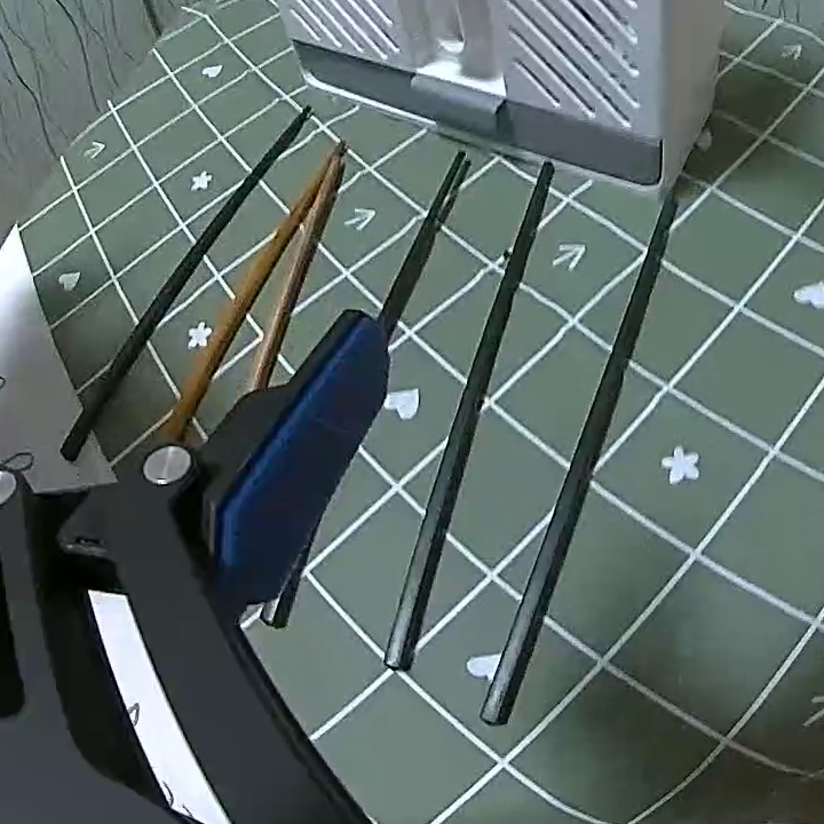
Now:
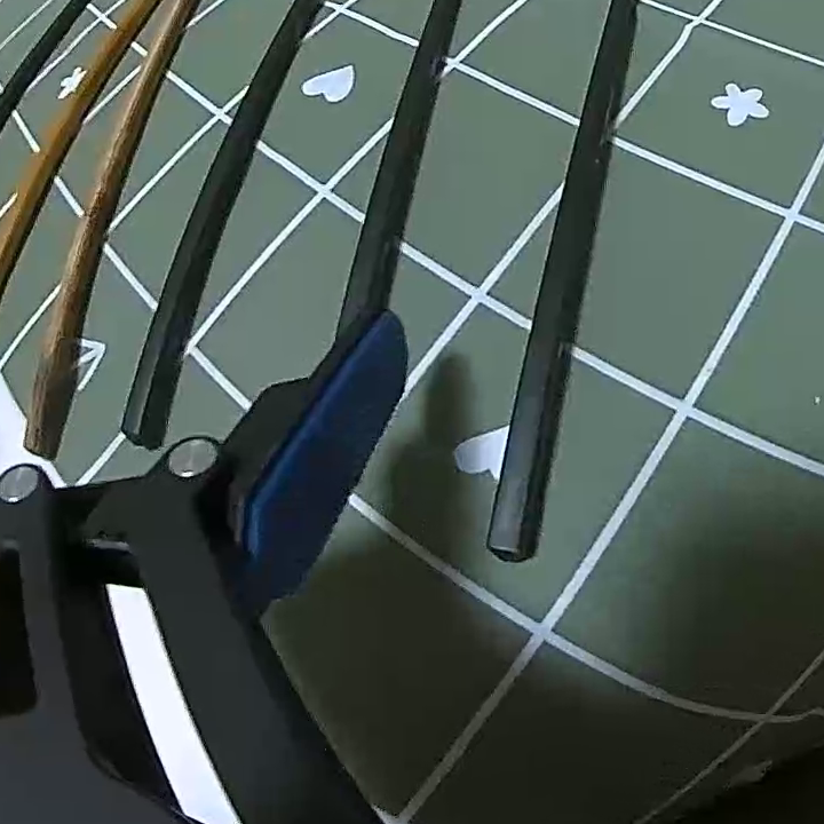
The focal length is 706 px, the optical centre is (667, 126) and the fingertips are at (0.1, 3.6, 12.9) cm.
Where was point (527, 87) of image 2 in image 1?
[537, 432]
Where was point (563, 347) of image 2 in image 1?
[539, 614]
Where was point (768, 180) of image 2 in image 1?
[686, 526]
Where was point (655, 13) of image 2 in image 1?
[637, 378]
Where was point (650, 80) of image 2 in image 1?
[622, 438]
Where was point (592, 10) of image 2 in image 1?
[592, 369]
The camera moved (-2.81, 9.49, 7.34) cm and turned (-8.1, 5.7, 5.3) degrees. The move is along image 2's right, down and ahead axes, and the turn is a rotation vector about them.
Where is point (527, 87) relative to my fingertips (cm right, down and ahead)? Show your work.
Match in image 1: (537, 432)
Lens distortion: too large to triangulate
Depth by eye ≈ 17.9 cm
Right of the camera = (x - centre x) * depth / focal length = (527 - 667) * 17.9 / 706 = -3.5 cm
Down from the camera = (y - centre y) * depth / focal length = (87 - 126) * 17.9 / 706 = -1.0 cm
From the fingertips = (right, down, depth) - fingertips = (-3.5, -1.0, 17.9) - (0.1, 3.6, 12.9) = (-3.6, -4.6, 5.0) cm
Between the fingers? no
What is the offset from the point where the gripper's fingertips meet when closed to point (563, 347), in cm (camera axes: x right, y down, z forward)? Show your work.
Match in image 1: (539, 614)
Lens distortion: too large to triangulate
Depth by eye ≈ 13.3 cm
Right of the camera = (x - centre x) * depth / focal length = (563 - 667) * 13.3 / 706 = -2.0 cm
Down from the camera = (y - centre y) * depth / focal length = (347 - 126) * 13.3 / 706 = 4.2 cm
From the fingertips = (right, down, depth) - fingertips = (-2.0, 4.2, 13.3) - (0.1, 3.6, 12.9) = (-2.1, 0.6, 0.4) cm
Between the fingers? maybe
